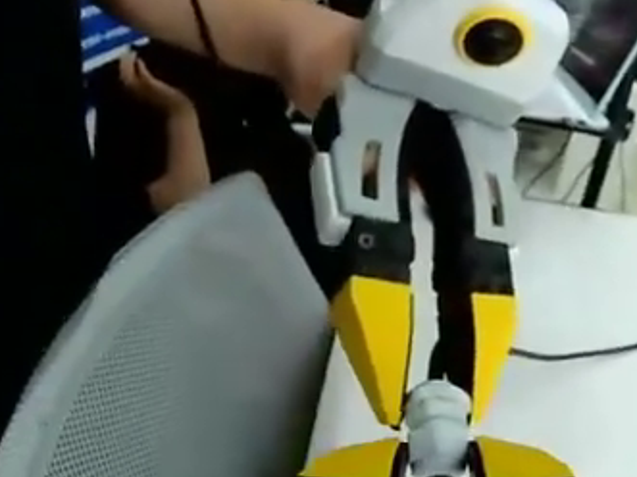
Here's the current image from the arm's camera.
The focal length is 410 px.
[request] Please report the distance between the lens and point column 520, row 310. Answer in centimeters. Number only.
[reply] 39.1
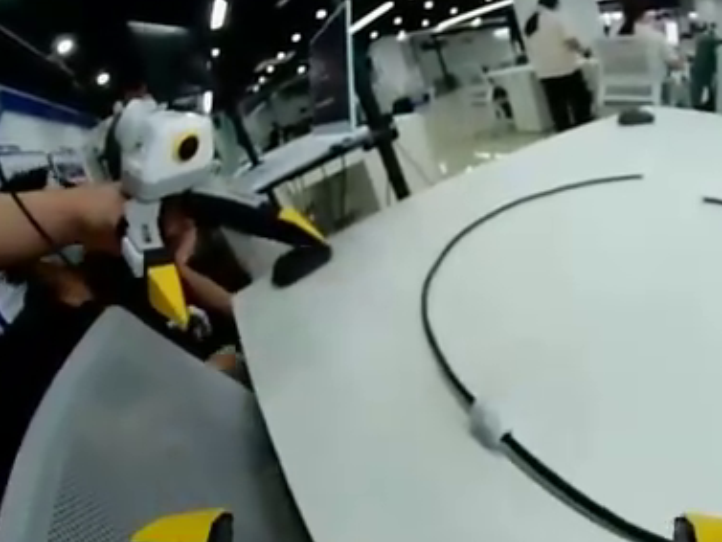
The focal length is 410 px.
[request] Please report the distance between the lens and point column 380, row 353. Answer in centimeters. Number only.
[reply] 36.1
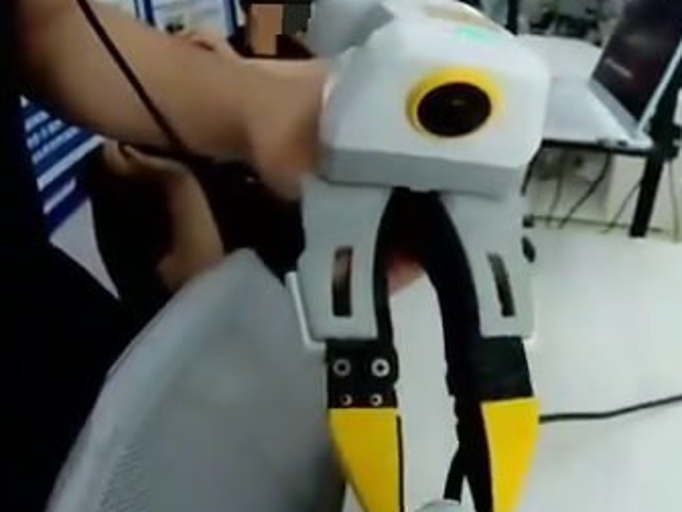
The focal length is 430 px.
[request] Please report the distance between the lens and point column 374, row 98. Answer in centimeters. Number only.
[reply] 12.2
